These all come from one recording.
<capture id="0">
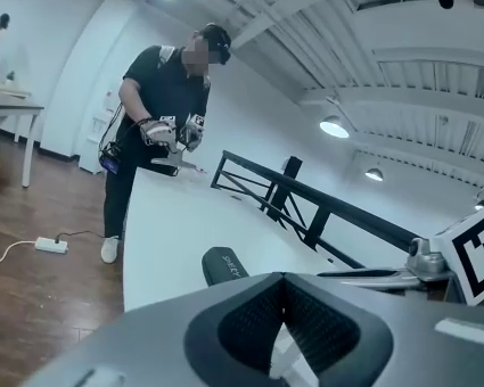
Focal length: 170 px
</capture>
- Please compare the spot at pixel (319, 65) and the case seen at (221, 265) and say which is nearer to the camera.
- the case seen at (221, 265)
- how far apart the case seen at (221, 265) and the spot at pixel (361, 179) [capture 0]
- about 5.46 metres
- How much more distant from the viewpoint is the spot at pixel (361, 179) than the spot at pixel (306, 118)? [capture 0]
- about 0.86 metres
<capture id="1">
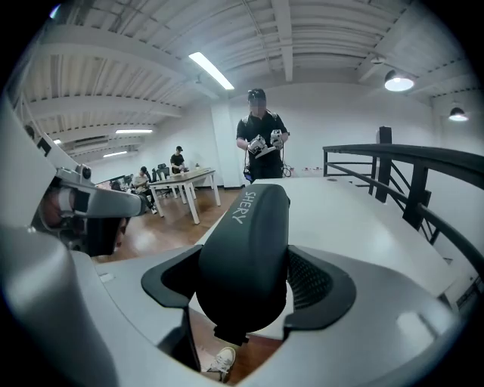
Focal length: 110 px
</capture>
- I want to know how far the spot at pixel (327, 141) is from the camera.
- about 2.11 metres
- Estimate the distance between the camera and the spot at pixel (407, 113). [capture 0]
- about 1.83 metres
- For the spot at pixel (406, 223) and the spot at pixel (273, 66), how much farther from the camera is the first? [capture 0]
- about 0.46 metres
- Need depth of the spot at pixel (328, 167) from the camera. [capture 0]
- about 4.37 metres
